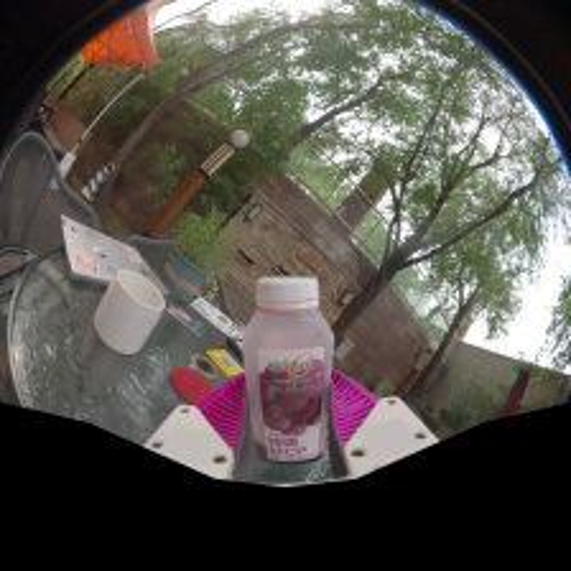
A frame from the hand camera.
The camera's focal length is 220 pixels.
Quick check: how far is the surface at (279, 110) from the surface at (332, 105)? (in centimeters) 112
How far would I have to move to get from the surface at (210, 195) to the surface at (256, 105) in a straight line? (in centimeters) 160
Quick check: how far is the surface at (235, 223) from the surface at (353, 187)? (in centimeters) 213
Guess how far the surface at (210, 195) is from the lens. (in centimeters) 270
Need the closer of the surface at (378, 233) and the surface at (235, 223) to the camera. surface at (235, 223)
